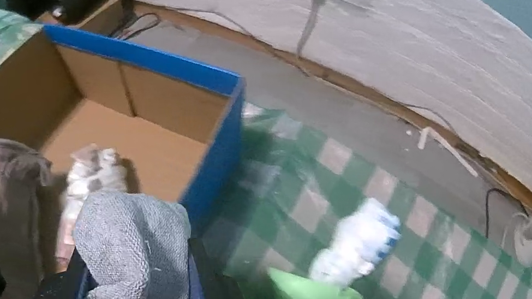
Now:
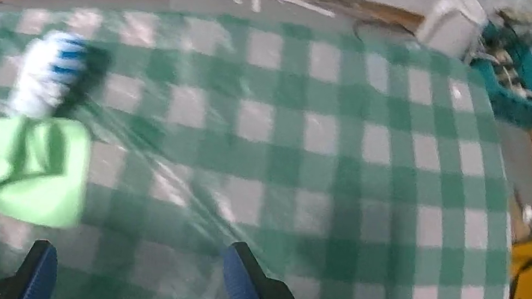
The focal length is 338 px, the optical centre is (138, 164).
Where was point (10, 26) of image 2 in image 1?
[310, 149]
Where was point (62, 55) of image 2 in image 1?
[388, 242]
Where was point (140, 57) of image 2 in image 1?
[414, 245]
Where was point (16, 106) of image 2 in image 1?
[326, 268]
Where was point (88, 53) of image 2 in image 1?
hidden
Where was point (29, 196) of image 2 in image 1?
out of view
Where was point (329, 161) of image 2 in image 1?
out of view
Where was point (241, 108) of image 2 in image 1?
out of view
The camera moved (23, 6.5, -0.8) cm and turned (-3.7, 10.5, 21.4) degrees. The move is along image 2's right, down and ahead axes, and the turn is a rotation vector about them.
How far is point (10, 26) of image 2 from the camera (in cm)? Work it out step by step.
Same point in image 1: (310, 149)
Lens distortion: too large to triangulate
Estimated depth ≈ 32.6 cm
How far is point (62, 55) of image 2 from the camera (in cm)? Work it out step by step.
Same point in image 1: (388, 242)
Lens distortion: too large to triangulate
Estimated depth ≈ 25.9 cm
